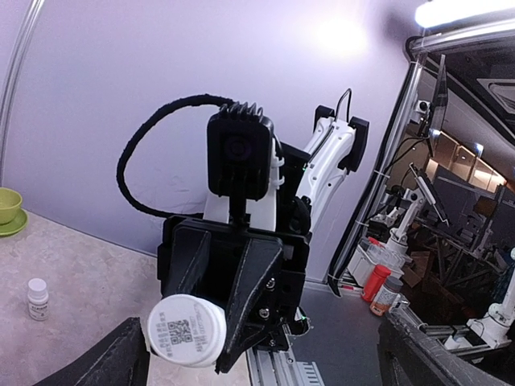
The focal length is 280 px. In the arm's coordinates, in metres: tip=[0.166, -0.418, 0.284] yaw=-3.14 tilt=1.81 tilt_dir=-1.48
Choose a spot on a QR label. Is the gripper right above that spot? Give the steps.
QR label: at (187, 330)
Going straight down, the gripper lands: below the image
Offset right in the image ≈ -0.026 m
Offset up in the image ≈ -0.007 m (measured parallel to the ground, though from here the point appears above the landing spot)
Image right, in the arm's axes = (cos(yaw), sin(yaw)) = (cos(-3.14), sin(-3.14)) = (-1.000, -0.002)
Image up, in the arm's axes = (-sin(yaw), cos(yaw)) = (0.002, -1.000)
Move = offset right × image right + offset up × image up = -0.026 × (-1.000, -0.002) + (-0.007) × (0.002, -1.000) = (0.026, 0.007) m
New position = tip + move = (0.166, -0.418) + (0.026, 0.007) = (0.192, -0.411) m
Length of the move = √(0.026² + 0.007²) = 0.027 m
Lined up (within 0.02 m)? 0.027 ≥ 0.02, so no
